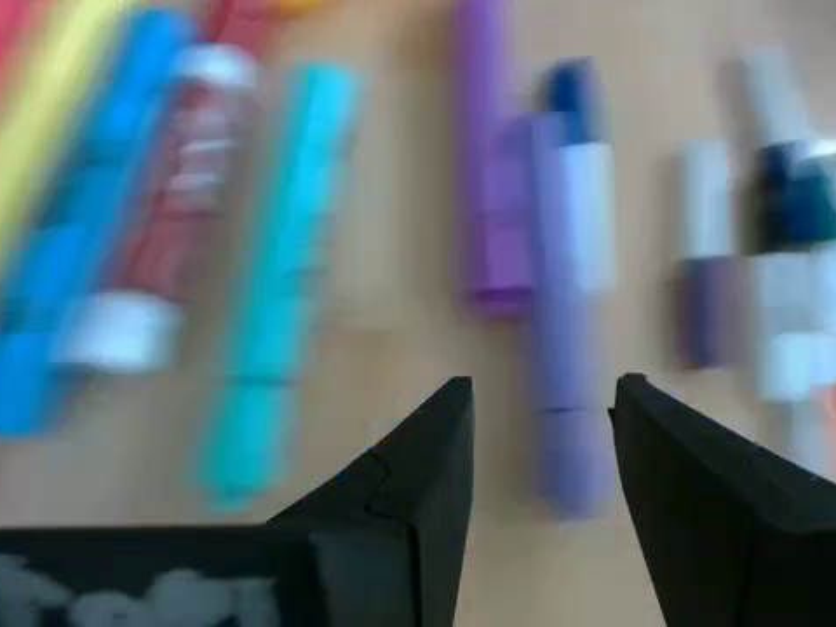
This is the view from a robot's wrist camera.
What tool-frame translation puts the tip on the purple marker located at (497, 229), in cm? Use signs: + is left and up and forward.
1.2, 2.0, 6.8
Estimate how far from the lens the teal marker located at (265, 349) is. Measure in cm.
14.1
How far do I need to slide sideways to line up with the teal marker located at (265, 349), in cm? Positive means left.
6.9
